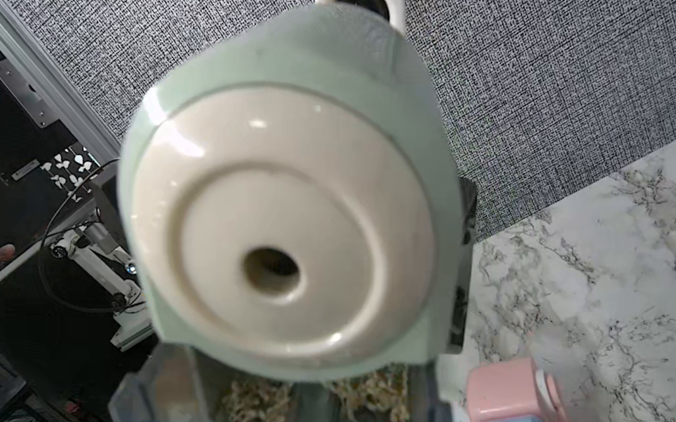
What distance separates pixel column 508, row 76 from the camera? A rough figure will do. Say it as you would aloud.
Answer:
twenty-seven inches
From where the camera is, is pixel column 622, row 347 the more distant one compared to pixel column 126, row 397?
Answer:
yes
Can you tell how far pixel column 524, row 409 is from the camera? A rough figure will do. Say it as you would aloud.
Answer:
fourteen inches
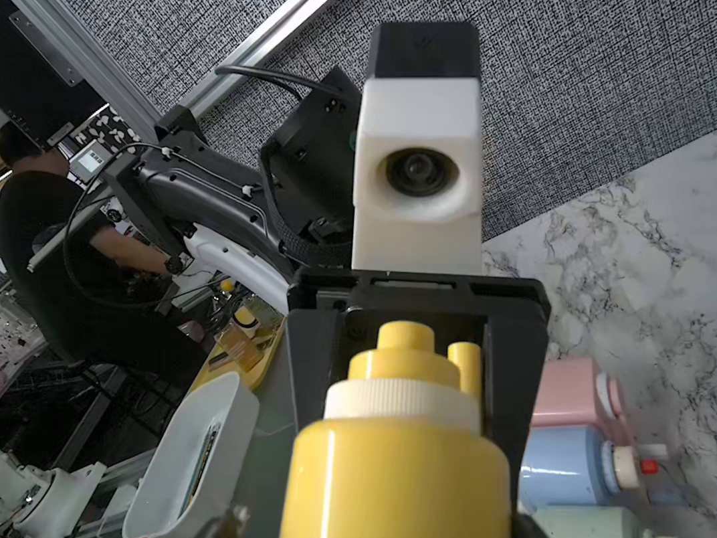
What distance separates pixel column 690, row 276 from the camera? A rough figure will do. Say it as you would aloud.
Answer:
seventeen inches
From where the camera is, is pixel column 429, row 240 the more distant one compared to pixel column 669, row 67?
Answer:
no
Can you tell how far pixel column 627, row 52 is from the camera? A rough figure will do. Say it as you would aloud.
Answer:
twenty-three inches
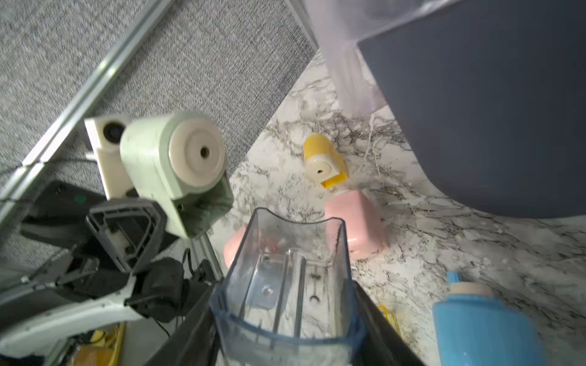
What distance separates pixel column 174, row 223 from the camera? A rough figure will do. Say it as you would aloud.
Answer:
six inches
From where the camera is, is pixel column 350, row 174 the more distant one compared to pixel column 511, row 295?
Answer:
yes
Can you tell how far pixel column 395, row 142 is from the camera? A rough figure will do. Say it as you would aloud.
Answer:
fourteen inches
